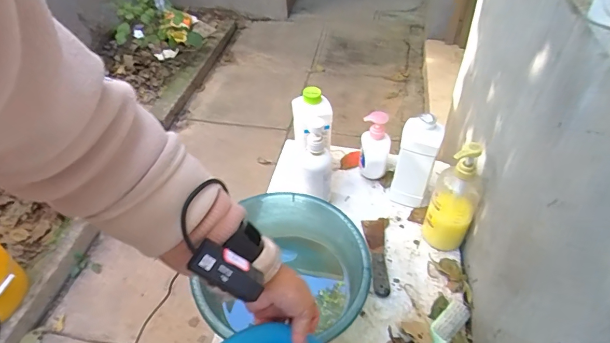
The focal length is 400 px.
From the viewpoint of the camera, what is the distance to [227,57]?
2.12m

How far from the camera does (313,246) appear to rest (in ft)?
2.84

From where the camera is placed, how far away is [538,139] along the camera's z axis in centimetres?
54.2

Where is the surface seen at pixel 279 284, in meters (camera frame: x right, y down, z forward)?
(-0.028, 0.123, 0.437)

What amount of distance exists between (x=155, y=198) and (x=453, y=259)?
2.171 feet

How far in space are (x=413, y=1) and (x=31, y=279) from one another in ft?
7.18

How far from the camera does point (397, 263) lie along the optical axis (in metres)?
0.83

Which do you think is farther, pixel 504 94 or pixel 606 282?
pixel 504 94

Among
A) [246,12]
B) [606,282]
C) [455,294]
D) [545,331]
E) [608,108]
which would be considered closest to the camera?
[606,282]

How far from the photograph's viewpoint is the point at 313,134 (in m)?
0.81

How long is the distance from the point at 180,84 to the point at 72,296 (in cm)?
104.4

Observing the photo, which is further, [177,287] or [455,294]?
[177,287]

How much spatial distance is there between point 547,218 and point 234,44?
197.2 centimetres

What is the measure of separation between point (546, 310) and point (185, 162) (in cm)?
43.5

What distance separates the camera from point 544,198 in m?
0.49

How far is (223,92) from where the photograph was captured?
1880 mm

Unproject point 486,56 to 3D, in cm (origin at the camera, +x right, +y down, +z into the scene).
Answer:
(39.3, -24.9, 87.0)

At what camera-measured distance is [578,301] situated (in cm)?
39.0

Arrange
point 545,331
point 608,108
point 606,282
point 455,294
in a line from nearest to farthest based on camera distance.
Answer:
point 606,282 → point 608,108 → point 545,331 → point 455,294

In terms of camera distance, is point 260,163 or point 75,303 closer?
point 75,303

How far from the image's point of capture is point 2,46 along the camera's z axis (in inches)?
8.43

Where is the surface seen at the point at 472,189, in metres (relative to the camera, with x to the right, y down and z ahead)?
(0.345, 0.038, 0.825)

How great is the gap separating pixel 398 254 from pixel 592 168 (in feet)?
1.59
